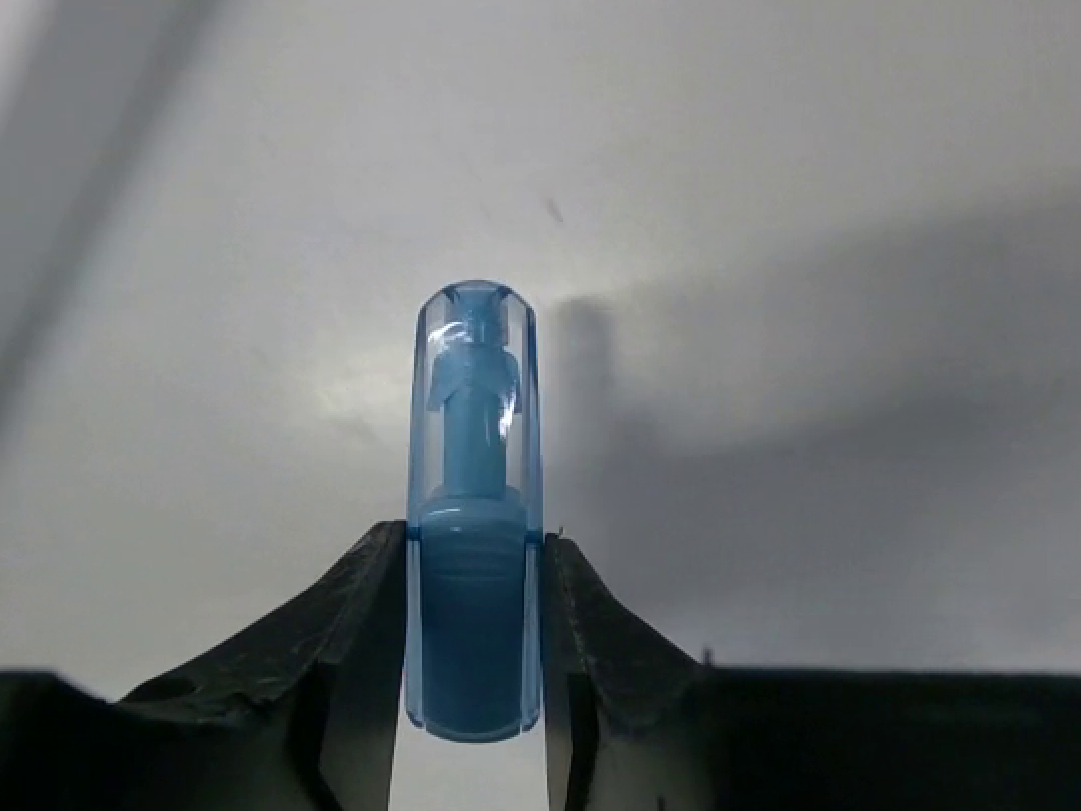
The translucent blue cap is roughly 1 inch across.
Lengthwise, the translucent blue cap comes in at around 3 inches.
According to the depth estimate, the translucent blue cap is 5 inches from the camera.
